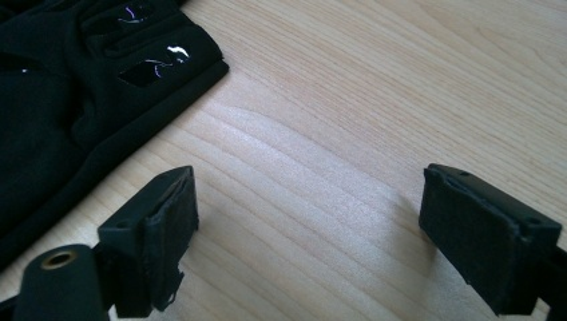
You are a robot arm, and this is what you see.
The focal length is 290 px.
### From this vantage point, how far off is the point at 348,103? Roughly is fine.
Its depth is about 0.13 m.

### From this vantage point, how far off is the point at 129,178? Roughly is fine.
Its depth is about 0.11 m.

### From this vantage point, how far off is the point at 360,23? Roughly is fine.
Its depth is about 0.15 m.

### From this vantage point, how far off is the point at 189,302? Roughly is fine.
Its depth is about 0.09 m.

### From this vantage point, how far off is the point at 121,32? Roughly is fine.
Its depth is about 0.13 m.

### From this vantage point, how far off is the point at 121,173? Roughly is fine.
Its depth is about 0.11 m.

